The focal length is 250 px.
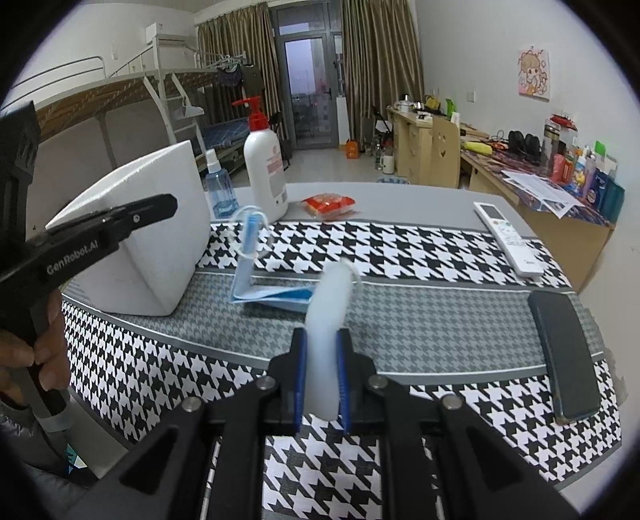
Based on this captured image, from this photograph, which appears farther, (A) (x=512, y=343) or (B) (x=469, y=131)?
(B) (x=469, y=131)

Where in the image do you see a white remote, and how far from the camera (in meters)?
(508, 237), 0.277 meters

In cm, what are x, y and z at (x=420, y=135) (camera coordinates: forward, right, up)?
(136.2, 67.1, 92.5)

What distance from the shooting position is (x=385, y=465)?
1.88 inches

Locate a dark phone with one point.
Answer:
[564,348]

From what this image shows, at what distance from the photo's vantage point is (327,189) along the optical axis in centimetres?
45.9

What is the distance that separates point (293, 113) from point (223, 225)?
12.364ft

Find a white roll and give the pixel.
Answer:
(329, 303)

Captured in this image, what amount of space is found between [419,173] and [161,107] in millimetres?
2002

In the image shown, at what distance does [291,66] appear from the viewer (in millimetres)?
2713

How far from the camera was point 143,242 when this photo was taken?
0.191 m

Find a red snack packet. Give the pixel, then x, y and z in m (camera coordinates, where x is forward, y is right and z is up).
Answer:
(328, 204), at (0.361, 0.012, 0.103)

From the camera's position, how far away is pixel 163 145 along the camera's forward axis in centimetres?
239.5

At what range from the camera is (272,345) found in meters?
0.213

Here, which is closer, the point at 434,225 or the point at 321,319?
the point at 321,319

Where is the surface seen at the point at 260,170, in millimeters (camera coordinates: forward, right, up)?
(319, -85, 145)

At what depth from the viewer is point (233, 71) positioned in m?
1.990

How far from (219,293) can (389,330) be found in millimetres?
193

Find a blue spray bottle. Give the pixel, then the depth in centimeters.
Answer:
(218, 187), 38.3 centimeters

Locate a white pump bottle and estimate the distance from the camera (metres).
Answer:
(265, 168), 0.321 metres

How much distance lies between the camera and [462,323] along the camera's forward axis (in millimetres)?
209

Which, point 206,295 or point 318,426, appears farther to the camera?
point 206,295

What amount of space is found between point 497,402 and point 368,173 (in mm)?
2756
